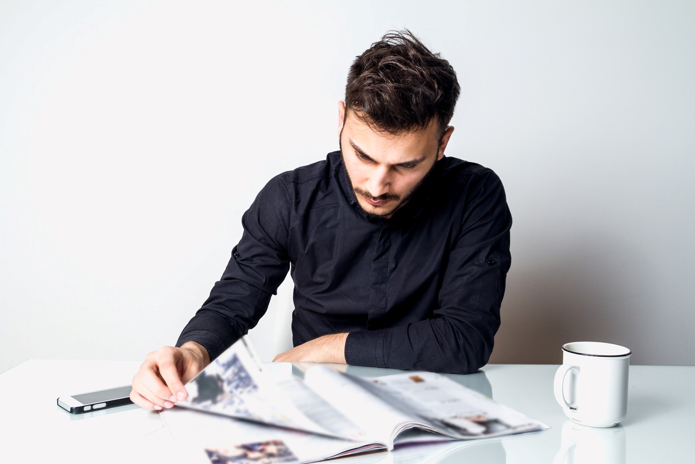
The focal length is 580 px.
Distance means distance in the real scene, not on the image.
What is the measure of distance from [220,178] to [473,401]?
1.61 meters

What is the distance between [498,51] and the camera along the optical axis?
217 cm

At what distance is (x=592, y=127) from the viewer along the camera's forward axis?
7.20 ft

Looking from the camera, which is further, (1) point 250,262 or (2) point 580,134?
(2) point 580,134

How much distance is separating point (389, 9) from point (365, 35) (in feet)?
0.42

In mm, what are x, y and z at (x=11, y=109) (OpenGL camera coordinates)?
(-1301, 474, -2242)

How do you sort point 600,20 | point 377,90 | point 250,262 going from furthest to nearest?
point 600,20
point 250,262
point 377,90

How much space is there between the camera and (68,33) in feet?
7.30

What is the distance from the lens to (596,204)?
2229 millimetres

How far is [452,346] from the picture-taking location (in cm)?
111

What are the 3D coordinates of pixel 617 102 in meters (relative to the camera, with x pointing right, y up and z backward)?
(1.02, 0.49, -2.19)

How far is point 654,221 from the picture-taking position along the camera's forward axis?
225 centimetres

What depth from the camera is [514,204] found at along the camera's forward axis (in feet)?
7.30

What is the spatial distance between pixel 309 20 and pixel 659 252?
1624 millimetres

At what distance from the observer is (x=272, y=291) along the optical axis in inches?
56.7

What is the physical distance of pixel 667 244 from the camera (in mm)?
2260

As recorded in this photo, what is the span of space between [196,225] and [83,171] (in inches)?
19.0

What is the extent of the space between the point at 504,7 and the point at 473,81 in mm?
295

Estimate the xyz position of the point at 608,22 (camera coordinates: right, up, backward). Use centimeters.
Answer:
(97, 78, -216)

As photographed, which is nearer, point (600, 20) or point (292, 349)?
point (292, 349)

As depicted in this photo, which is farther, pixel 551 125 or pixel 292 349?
pixel 551 125

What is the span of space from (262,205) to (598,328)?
1.52 meters

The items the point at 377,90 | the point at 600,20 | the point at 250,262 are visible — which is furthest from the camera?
the point at 600,20
